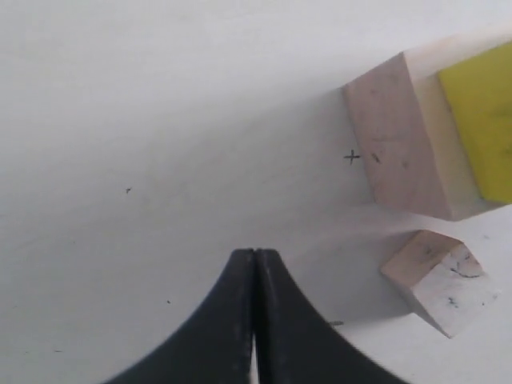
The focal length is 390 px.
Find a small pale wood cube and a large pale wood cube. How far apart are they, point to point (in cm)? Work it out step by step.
Small pale wood cube: pixel (445, 286), depth: about 21.6 cm
Large pale wood cube: pixel (417, 164), depth: about 18.5 cm
Difference in the image plane: about 7.1 cm
Depth difference = 21.6 - 18.5 = 3.1 cm
Distance = sqrt(difference in the image plane^2 + depth difference^2) = sqrt(7.1^2 + 3.1^2) = 7.7 cm
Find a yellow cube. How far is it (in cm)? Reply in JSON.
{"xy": [477, 84], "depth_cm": 14.8}
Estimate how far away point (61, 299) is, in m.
0.229
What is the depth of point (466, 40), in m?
0.171
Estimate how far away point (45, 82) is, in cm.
22.5
